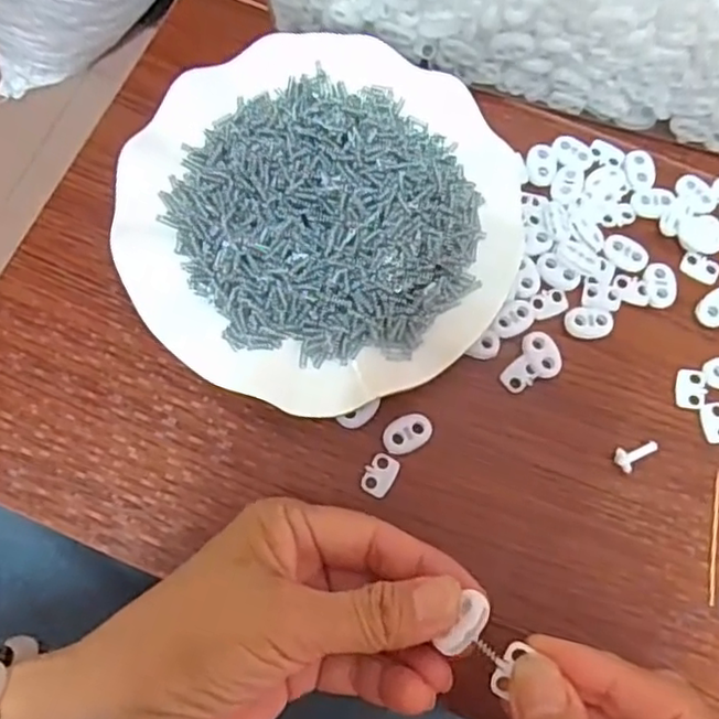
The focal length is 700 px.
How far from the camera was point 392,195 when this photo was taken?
32.4 centimetres

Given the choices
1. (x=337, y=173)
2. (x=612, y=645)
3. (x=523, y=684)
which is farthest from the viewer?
(x=337, y=173)

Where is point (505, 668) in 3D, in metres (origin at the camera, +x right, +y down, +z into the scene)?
(0.045, 0.096, 0.217)

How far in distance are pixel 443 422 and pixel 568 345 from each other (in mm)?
72

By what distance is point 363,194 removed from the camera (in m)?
0.324

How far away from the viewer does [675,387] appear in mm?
330

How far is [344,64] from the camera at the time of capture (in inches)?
14.09

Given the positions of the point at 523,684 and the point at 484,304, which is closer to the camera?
the point at 523,684

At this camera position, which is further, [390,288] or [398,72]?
[398,72]

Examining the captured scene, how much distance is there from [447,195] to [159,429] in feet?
0.563

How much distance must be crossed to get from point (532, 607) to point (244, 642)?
5.68 inches

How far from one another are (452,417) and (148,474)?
0.461 feet

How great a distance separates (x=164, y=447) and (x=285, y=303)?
0.085m

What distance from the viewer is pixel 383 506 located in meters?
0.309

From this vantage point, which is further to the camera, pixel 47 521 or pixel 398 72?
pixel 398 72

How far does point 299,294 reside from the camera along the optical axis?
12.58 inches

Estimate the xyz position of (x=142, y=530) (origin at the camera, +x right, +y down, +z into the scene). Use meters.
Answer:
(-0.094, 0.075, 0.305)

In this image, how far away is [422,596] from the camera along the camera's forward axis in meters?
0.230

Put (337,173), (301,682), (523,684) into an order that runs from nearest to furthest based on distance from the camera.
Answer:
(523,684), (301,682), (337,173)

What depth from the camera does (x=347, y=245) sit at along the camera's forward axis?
12.65 inches

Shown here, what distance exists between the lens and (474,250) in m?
0.326

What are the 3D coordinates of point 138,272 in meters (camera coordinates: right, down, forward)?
(-0.099, -0.039, 0.314)

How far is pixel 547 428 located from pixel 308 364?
114 millimetres
